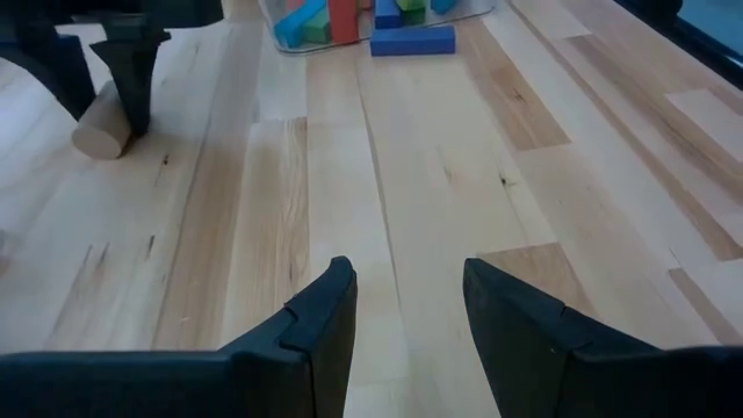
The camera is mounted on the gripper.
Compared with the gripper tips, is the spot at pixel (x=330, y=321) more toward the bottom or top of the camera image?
bottom
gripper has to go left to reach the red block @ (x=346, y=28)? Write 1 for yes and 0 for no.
1
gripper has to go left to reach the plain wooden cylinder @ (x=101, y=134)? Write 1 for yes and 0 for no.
1
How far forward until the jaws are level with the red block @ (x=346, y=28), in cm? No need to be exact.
29 cm
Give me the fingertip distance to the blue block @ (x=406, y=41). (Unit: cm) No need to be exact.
28 cm
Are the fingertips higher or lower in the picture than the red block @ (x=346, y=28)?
lower
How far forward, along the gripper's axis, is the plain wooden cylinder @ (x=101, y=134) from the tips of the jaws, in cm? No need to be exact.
16 cm
